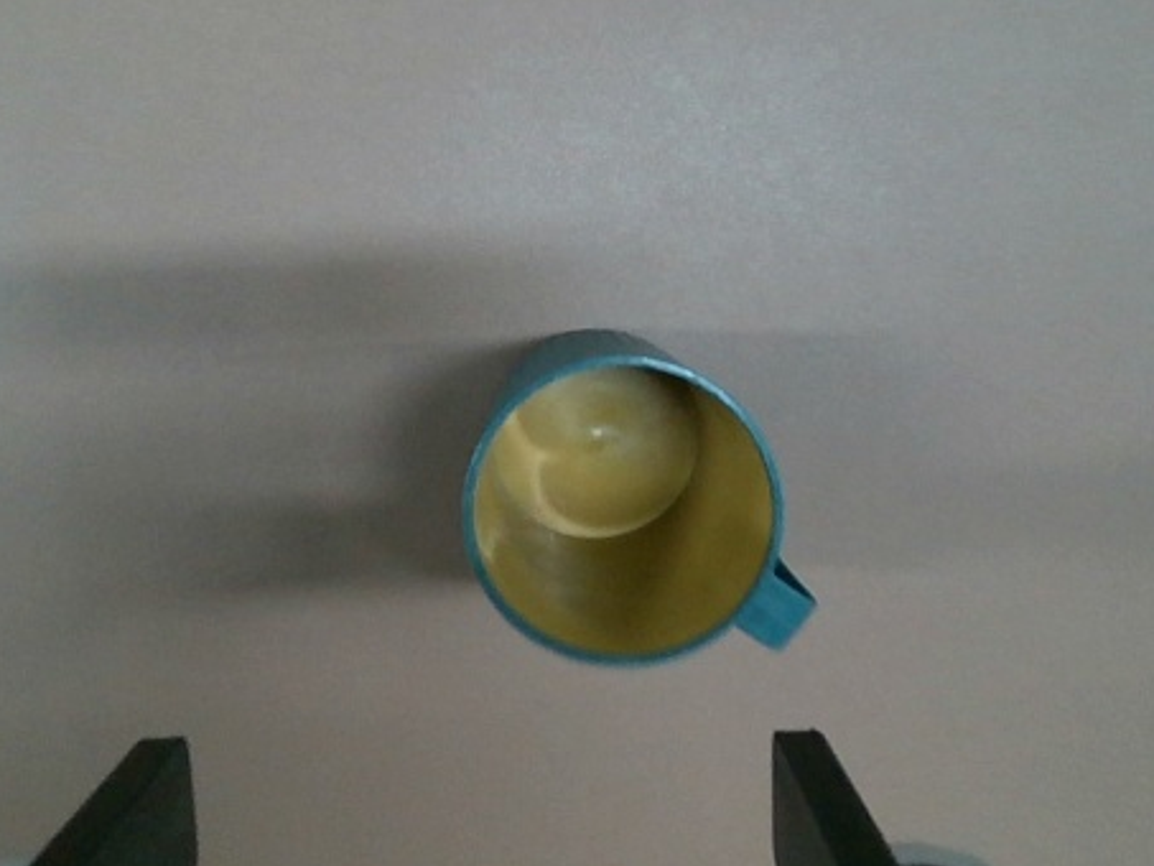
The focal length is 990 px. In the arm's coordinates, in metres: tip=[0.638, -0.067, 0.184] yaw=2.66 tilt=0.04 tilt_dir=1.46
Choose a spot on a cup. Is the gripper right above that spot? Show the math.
Cup: at (622, 505)
Where the gripper would land: (507, 487)
Gap right in the image ≈ 0.039 m
Gap up in the image ≈ -0.008 m
Image right, in the arm's axes = (cos(yaw), sin(yaw)) = (cos(2.66), sin(2.66)) = (-0.886, 0.463)
Image up, in the arm's axes = (-sin(yaw), cos(yaw)) = (-0.463, -0.886)
Move = gap right · image right + gap up · image up = 0.039 · (-0.886, 0.463) + (-0.008) · (-0.463, -0.886) = (-0.031, 0.025) m
New position = tip + move = (0.638, -0.067) + (-0.031, 0.025) = (0.607, -0.042) m
Length of the move = √((-0.031)² + 0.025²) = 0.040 m
Lined up (within 0.02 m)? 0.040 ≥ 0.02, so no
